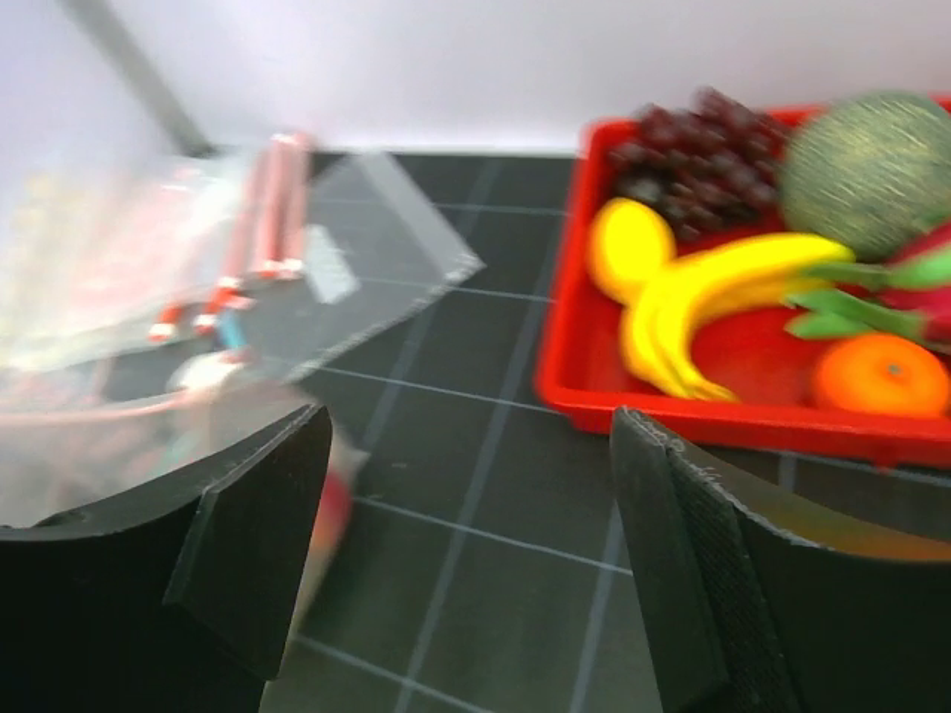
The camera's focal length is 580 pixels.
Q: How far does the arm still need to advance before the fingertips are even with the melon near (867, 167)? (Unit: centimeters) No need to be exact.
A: About 26 cm along the axis.
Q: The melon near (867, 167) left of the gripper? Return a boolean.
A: false
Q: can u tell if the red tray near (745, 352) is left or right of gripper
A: Right, I think.
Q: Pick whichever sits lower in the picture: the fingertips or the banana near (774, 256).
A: In the picture, the fingertips appear lower than the banana near (774, 256).
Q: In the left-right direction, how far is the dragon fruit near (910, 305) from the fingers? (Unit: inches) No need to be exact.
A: About 11 in to the right.
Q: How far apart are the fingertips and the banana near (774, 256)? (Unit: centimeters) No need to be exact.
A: I'd put it at 35 cm.
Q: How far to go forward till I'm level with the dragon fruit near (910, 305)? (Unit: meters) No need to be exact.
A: Around 0.19 m to go.
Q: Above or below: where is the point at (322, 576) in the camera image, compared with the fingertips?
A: The point at (322, 576) appears below the fingertips in the camera image.
